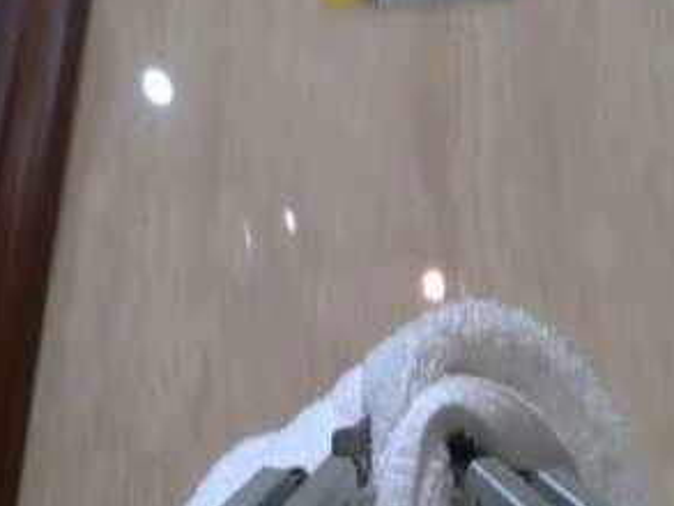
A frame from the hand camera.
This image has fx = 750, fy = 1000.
**Question:** When you look at this picture and think about how far things are from the camera, which would you say is nearer, the surface at (217, 385) or the towel at (493, 380)?
**Answer:** Should be the towel at (493, 380).

**Question:** Report the depth value at the surface at (341, 290). Report lengths in cm.
**Answer:** Maybe 40.6cm.

**Question:** I want to know how far the surface at (440, 194) is from the camera. Report lengths in cm.
**Answer:** About 40.8cm from the camera.

**Question:** depth of the surface at (606, 240)
Report lengths in cm.
**Answer:** Somewhere near 38.1cm.

**Question:** depth check: the surface at (263, 408) beyond the surface at (106, 106)? Reply YES or NO.
**Answer:** NO.

**Question:** Checking: how far is the surface at (608, 83) from my camera right now in cm?
**Answer:** I'd say 40.5cm.

